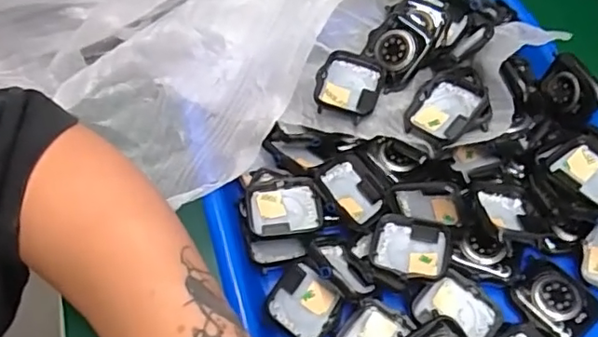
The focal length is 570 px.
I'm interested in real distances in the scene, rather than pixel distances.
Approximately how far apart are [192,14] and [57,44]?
92 mm

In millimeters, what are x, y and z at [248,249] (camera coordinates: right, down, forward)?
(-29, 47, 329)

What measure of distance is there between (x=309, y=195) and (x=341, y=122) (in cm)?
4.7

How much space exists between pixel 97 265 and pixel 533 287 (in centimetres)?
22.6

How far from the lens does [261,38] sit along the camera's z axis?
1.160 ft

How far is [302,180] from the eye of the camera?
336mm

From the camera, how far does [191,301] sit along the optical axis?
221 mm

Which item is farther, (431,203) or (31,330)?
(31,330)

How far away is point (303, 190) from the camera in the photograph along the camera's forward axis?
33.7cm

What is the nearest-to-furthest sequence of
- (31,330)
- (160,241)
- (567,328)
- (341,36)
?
(160,241)
(567,328)
(341,36)
(31,330)

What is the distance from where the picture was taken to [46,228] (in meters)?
0.259

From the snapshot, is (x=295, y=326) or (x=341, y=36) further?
(x=341, y=36)

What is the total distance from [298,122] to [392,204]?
7.6cm

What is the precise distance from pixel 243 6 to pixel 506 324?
24.5 cm

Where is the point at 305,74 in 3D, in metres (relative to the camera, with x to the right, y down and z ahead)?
(0.004, -0.059, 0.361)

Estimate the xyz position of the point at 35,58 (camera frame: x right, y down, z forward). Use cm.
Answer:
(-17.4, -7.3, 37.6)

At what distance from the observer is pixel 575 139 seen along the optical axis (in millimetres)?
324

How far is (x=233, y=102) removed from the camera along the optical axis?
35.1 cm

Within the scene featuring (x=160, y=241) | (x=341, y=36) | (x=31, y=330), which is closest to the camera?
(x=160, y=241)

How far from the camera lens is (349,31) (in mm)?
379

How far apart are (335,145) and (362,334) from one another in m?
0.117

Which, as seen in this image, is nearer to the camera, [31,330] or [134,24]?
[134,24]

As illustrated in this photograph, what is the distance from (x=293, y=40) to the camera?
1.102ft
